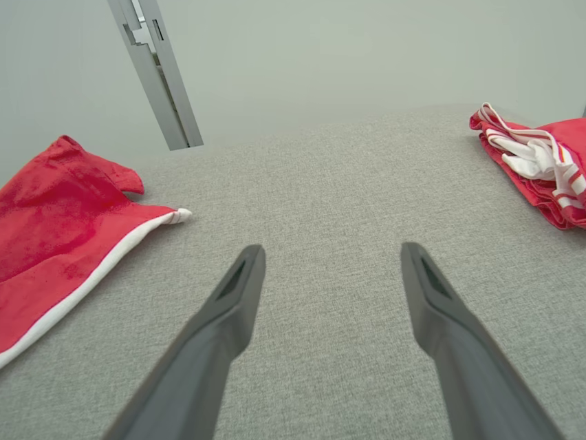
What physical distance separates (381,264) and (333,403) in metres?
0.095

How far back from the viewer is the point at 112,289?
9.62 inches

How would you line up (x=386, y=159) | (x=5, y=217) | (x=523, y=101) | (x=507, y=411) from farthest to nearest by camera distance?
(x=523, y=101) → (x=386, y=159) → (x=5, y=217) → (x=507, y=411)

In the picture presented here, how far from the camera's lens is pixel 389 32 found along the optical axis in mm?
673

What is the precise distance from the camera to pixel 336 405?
0.166 m

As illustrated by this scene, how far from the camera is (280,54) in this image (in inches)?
26.93

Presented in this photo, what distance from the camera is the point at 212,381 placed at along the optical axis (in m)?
0.070

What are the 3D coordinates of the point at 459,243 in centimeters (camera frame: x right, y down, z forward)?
(11.8, 1.7, 23.3)

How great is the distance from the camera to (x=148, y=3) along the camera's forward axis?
2.040 ft

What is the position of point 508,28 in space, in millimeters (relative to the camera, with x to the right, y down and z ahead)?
(455, -406, 680)

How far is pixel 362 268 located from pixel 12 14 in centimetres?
77.1

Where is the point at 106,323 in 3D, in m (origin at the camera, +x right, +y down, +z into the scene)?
(-0.119, 0.066, 0.222)

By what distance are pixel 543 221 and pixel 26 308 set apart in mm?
363

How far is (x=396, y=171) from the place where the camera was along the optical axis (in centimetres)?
32.0

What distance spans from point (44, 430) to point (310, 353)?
14.4cm

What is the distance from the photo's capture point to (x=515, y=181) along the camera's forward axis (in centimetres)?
27.4

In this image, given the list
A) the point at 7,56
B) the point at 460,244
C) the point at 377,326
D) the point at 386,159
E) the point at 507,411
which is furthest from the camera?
the point at 7,56

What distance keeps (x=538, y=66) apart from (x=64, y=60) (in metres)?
0.994

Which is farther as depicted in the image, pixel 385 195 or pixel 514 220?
pixel 385 195

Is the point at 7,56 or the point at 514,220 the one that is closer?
the point at 514,220

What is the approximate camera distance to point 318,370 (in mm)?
180

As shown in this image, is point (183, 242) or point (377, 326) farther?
point (183, 242)

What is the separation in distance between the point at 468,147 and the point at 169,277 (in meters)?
0.314
